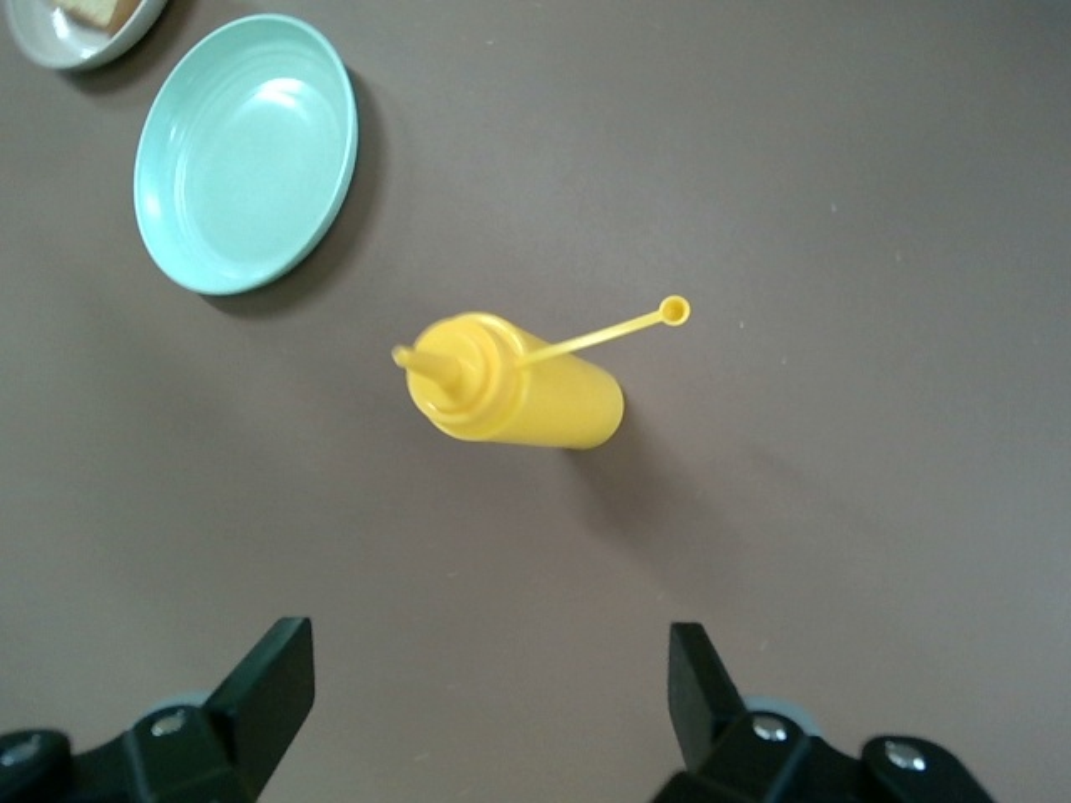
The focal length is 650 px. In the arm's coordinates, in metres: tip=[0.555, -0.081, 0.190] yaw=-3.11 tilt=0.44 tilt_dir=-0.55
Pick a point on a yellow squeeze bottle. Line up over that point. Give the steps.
Yellow squeeze bottle: at (486, 377)
Spot straight below the gripper: (648, 556)
Offset right in the picture ~ -0.024 m
Offset up in the picture ~ 0.076 m
Picture right, in the arm's axes = (cos(yaw), sin(yaw)) = (cos(-3.11), sin(-3.11)) = (-1.000, -0.032)
Picture up, in the arm's axes = (-sin(yaw), cos(yaw)) = (0.032, -1.000)
Move = offset right * picture right + offset up * picture up = -0.024 * (-1.000, -0.032) + 0.076 * (0.032, -1.000) = (0.026, -0.075) m
Goal = tip + move = (0.555, -0.081) + (0.026, -0.075) = (0.581, -0.156) m
Length of the move = sqrt(0.026**2 + (-0.075)**2) = 0.079 m
Already lined up (within 0.02 m)? 0.079 >= 0.02, so no
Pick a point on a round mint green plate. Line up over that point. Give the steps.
Round mint green plate: at (246, 149)
Spot straight below the gripper: (648, 556)
Offset right in the picture ~ -0.282 m
Offset up in the picture ~ 0.282 m
Picture right, in the arm's axes = (cos(yaw), sin(yaw)) = (cos(-3.11), sin(-3.11)) = (-1.000, -0.032)
Picture up, in the arm's axes = (-sin(yaw), cos(yaw)) = (0.032, -1.000)
Move = offset right * picture right + offset up * picture up = -0.282 * (-1.000, -0.032) + 0.282 * (0.032, -1.000) = (0.291, -0.273) m
Goal = tip + move = (0.555, -0.081) + (0.291, -0.273) = (0.846, -0.354) m
Length of the move = sqrt(0.291**2 + (-0.273)**2) = 0.399 m
Already lined up (within 0.02 m)? 0.399 >= 0.02, so no
